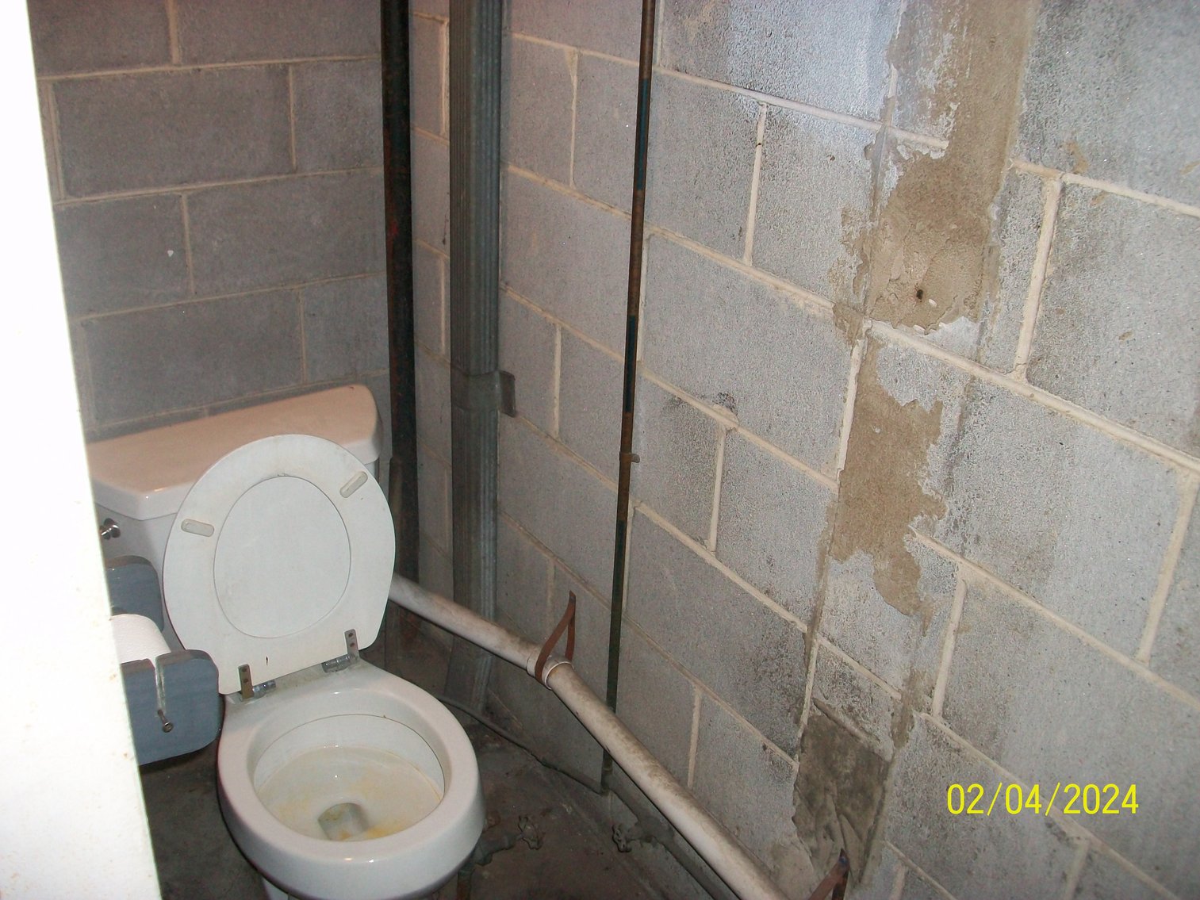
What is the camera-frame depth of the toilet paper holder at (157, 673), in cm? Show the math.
Edges: (137, 556), (176, 758)
True size parallel to the image plane ≈ 17.7 cm
Size in pixels = √((176 - 137)² + (758 - 556)²) = 206 px
Focal length ≈ 1180 px
Distance = focal length · true size / size in pixels = 1180 · 17.7 / 206 = 101.4 cm
